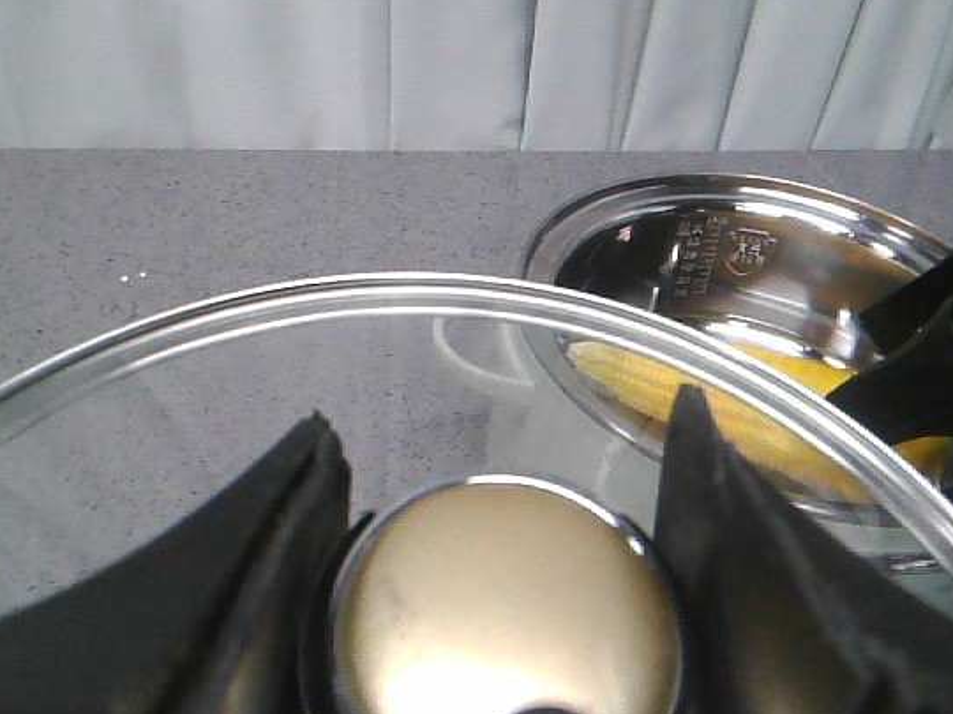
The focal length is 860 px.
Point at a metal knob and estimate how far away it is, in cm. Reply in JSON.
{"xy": [507, 621], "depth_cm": 9.5}
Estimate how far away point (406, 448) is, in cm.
47.5
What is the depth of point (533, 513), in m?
0.11
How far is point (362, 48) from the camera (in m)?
0.69
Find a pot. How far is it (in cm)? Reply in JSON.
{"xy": [768, 281], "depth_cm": 49.2}
